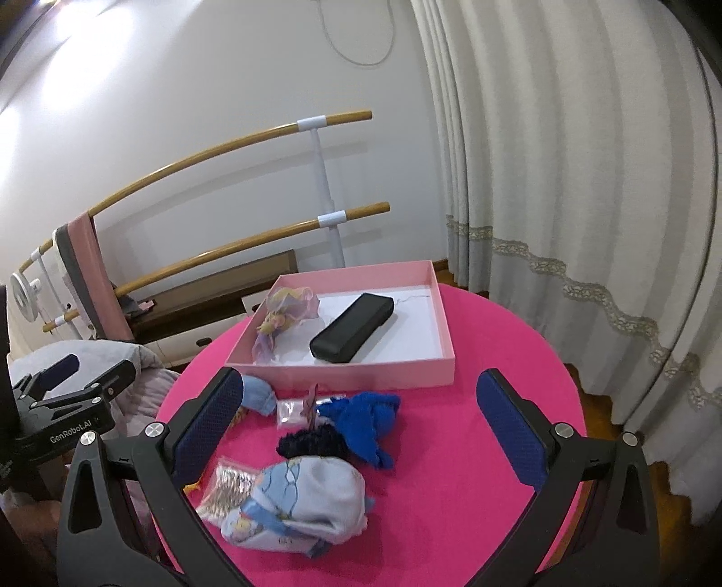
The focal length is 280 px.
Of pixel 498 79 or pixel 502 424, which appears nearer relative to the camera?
pixel 502 424

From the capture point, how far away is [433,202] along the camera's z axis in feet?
5.57

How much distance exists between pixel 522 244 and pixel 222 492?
4.396ft

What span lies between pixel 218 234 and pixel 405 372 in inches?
56.82

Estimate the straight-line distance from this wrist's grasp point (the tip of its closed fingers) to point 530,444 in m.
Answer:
0.08

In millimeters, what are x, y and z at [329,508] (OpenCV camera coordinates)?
(-19, 146, 146)

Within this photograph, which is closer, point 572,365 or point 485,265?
point 572,365

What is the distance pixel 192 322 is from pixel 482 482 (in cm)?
143.5

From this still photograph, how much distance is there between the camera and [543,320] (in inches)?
43.16

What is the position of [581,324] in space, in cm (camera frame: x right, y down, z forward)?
(86.5, 12.6, 81.5)

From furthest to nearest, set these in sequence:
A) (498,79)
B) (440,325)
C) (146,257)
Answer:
(146,257), (498,79), (440,325)

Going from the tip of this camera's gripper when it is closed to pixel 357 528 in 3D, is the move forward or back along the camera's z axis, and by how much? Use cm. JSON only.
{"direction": "forward", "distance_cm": 2.2}

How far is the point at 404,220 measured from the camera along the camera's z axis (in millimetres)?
1712

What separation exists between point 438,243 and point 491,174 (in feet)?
2.42

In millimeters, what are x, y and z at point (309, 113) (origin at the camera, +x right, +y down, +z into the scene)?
(-251, -931, 1224)

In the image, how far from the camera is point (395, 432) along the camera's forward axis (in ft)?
0.84

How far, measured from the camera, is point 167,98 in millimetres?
925

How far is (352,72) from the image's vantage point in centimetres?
115.4

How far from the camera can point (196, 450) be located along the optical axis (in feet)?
0.22

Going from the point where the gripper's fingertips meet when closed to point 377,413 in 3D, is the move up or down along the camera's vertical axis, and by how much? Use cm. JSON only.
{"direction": "down", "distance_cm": 7.4}

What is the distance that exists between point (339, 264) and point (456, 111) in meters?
0.97

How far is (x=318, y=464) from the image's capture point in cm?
17.7

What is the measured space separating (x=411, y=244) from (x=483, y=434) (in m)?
1.66

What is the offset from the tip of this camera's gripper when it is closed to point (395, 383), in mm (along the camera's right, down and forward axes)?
(41, 65, 167)

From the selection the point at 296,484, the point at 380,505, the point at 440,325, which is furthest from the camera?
the point at 440,325

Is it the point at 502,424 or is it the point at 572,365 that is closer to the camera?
the point at 502,424

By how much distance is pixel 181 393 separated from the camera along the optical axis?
0.34 metres
